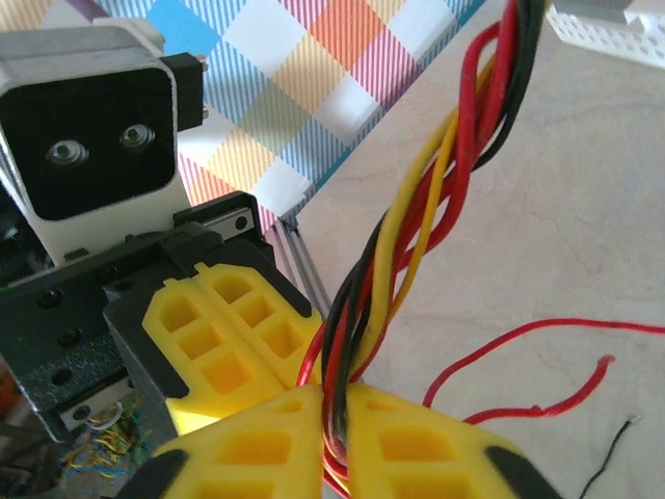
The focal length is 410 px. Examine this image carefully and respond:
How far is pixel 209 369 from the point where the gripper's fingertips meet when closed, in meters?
0.04

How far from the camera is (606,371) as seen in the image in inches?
10.61

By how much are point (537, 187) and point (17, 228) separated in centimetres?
38.8

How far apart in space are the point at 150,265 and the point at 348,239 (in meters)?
0.43

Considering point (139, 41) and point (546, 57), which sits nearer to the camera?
point (139, 41)

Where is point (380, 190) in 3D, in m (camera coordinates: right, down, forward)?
(0.072, -0.082, 0.555)

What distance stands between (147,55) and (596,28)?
1.342 ft

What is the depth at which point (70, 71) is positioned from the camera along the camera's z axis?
3.56 inches

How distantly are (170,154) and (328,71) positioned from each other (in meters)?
0.57

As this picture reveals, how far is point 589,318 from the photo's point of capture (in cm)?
29.2

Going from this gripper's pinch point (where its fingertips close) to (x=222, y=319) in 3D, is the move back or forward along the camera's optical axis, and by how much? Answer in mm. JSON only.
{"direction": "forward", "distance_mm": 25}

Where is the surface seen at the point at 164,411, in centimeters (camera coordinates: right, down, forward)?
(-4.2, 4.1, 10.3)

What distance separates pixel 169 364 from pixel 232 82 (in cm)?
57.8

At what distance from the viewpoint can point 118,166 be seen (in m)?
0.11

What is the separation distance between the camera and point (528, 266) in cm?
34.6

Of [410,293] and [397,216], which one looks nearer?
[397,216]

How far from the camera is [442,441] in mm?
67

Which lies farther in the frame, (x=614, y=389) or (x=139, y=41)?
(x=614, y=389)

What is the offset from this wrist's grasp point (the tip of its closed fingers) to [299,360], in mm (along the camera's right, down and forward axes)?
(-9, -5, 21)

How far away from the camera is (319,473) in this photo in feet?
0.19

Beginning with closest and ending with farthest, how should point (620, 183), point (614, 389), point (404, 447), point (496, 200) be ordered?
point (404, 447), point (614, 389), point (620, 183), point (496, 200)

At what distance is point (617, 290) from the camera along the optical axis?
0.29 meters

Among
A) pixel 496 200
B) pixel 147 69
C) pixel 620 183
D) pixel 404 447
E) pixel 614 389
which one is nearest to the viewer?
pixel 404 447

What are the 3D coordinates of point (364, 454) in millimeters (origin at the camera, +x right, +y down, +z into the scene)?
(6, 31, 63)

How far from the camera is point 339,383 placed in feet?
0.28

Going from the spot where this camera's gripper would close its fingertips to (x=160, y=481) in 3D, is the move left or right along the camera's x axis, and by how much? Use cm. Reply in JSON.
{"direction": "left", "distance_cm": 2.5}
